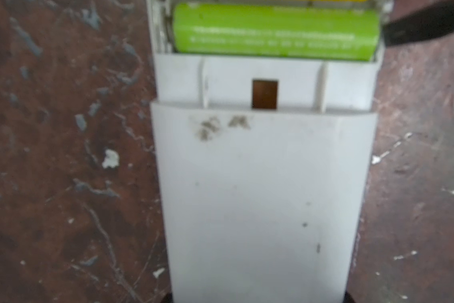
Which way, left or right, should the robot turn its wrist to bring the green battery seen at [298, 32] to the middle of the picture? right
Is the pixel column number of the green battery seen at [298, 32] lower than that of the image's centre column? no
